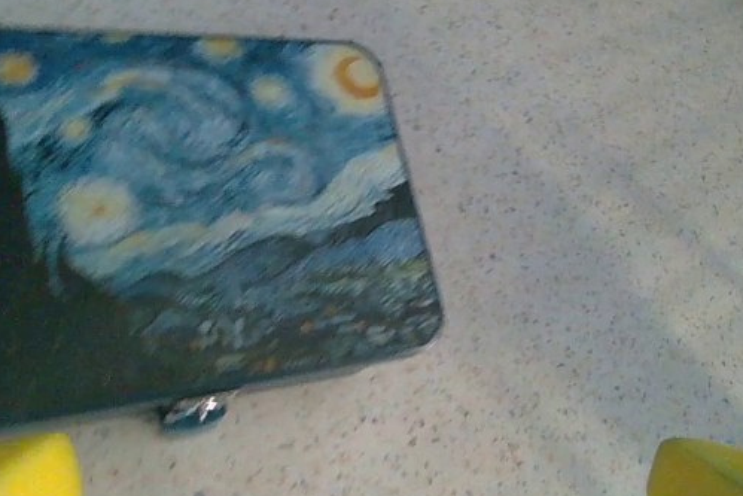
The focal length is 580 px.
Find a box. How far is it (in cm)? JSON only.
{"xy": [146, 195], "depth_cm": 18.7}
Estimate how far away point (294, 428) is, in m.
0.253
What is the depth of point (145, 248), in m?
0.182
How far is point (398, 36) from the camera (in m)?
0.349
